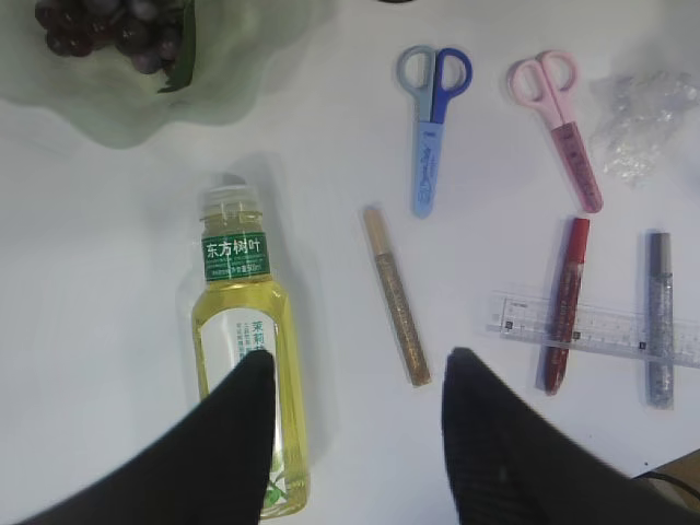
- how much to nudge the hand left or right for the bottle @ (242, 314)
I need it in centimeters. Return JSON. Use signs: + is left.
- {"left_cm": 6.8}
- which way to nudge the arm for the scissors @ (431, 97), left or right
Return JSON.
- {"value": "right"}
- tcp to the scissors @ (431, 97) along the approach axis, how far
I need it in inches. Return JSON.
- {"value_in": 11.7}
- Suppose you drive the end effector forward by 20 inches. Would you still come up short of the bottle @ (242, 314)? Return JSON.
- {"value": false}
